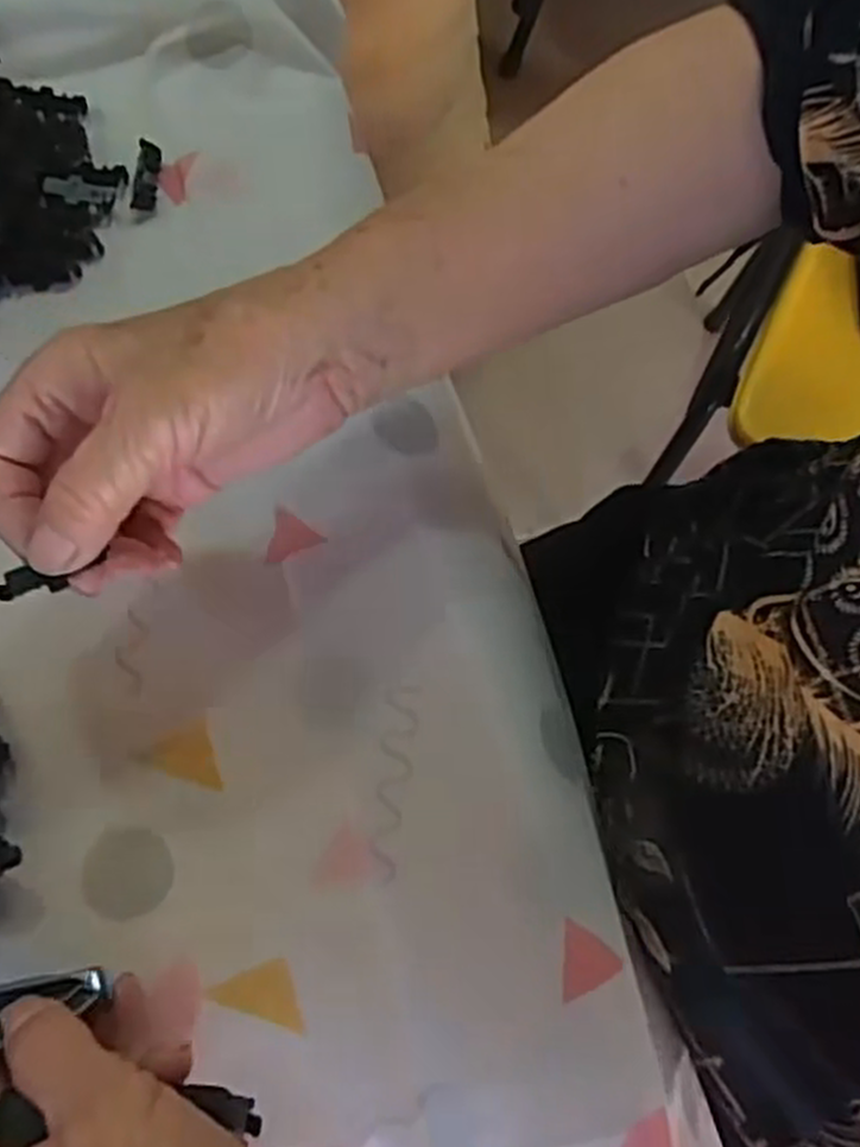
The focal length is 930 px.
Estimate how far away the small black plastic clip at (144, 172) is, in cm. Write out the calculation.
Edges: (151, 142), (141, 216)
Real size ≈ 3.5 cm
Size in the image = sqrt((151 - 141)^2 + (216 - 142)^2) = 75 px
Distance = focal length * real size / size in the image = 930 * 3.5 / 75 = 43.4 cm
